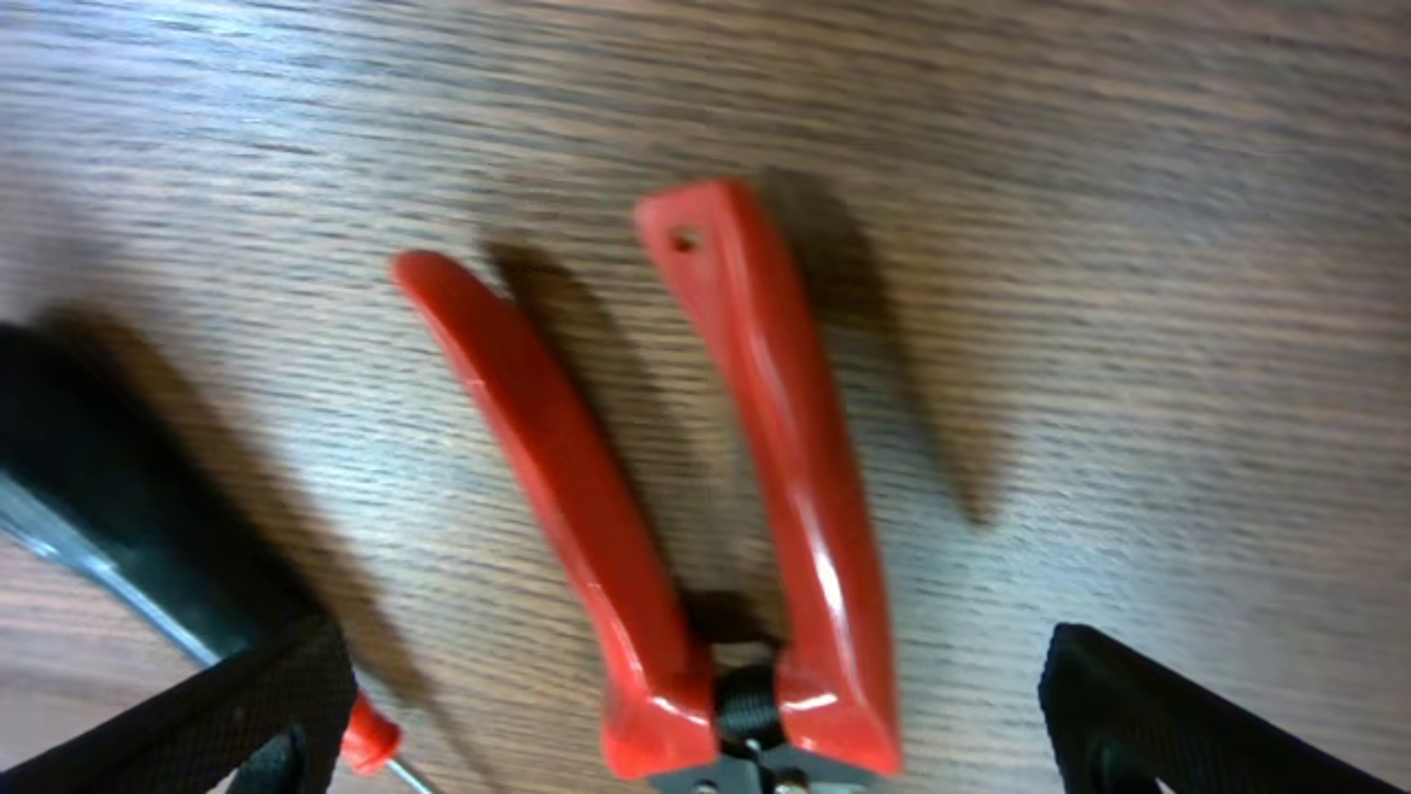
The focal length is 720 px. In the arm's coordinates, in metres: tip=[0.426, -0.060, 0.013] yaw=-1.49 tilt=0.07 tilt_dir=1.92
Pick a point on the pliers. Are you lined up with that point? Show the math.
Pliers: at (781, 728)
Going straight down, the gripper lands at: (708, 543)
Error right in the picture ≈ 0.013 m
Error up in the picture ≈ -0.027 m
Picture right, in the arm's axes = (cos(yaw), sin(yaw)) = (cos(-1.49), sin(-1.49)) = (0.081, -0.997)
Picture up, in the arm's axes = (-sin(yaw), cos(yaw)) = (0.997, 0.081)
Move = error right × picture right + error up × picture up = 0.013 × (0.081, -0.997) + (-0.027) × (0.997, 0.081) = (-0.026, -0.015) m
Goal = tip + move = (0.426, -0.060) + (-0.026, -0.015) = (0.400, -0.075) m
Length of the move = √((-0.026)² + (-0.015)²) = 0.030 m
Lined up (within 0.02 m)? 0.030 ≥ 0.02, so no
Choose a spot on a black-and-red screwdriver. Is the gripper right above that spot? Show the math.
Black-and-red screwdriver: at (115, 508)
Going straight down, the gripper lands at: (708, 543)
Error right in the picture ≈ -0.089 m
Error up in the picture ≈ 0.011 m
Picture right, in the arm's axes = (cos(yaw), sin(yaw)) = (cos(-1.49), sin(-1.49)) = (0.081, -0.997)
Picture up, in the arm's axes = (-sin(yaw), cos(yaw)) = (0.997, 0.081)
Move = error right × picture right + error up × picture up = -0.089 × (0.081, -0.997) + 0.011 × (0.997, 0.081) = (0.004, 0.090) m
Goal = tip + move = (0.426, -0.060) + (0.004, 0.090) = (0.430, 0.030) m
Length of the move = √(0.004² + 0.090²) = 0.090 m
Lined up (within 0.02 m)? 0.090 ≥ 0.02, so no
